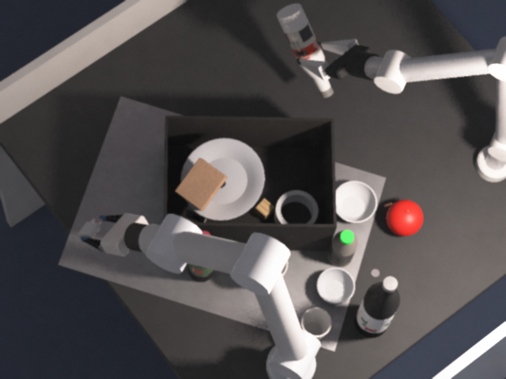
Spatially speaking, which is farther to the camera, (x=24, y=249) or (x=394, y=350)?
(x=24, y=249)

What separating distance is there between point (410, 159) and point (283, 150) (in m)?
0.30

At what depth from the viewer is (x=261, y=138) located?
3.63m

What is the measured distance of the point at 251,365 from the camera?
3.50 m

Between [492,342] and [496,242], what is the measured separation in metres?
0.67

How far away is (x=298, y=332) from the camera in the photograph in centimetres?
325.1

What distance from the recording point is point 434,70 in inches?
128.72

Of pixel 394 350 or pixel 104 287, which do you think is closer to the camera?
pixel 394 350

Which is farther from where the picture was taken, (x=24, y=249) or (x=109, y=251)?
(x=24, y=249)

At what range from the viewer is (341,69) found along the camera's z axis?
342.2 cm

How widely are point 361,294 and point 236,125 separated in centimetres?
47.9

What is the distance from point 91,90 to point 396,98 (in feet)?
2.39

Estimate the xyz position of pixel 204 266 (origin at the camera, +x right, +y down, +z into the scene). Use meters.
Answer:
(-0.095, 0.150, 3.049)

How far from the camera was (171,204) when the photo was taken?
361.8cm

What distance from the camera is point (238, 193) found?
3519 millimetres

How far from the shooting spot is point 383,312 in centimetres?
335.7

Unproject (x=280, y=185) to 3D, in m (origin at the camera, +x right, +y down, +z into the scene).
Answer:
(0.064, -0.008, 3.650)
